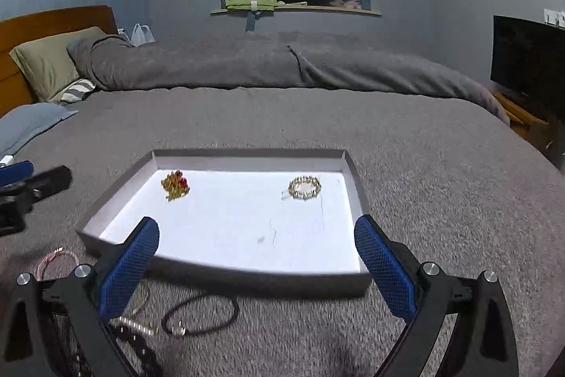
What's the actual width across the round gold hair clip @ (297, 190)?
It measures about 41 mm.
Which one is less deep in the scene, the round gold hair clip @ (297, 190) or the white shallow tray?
The white shallow tray, I think.
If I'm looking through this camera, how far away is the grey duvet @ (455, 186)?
It's 256 mm away.
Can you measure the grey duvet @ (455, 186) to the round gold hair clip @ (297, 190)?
Best guess: 237 mm.
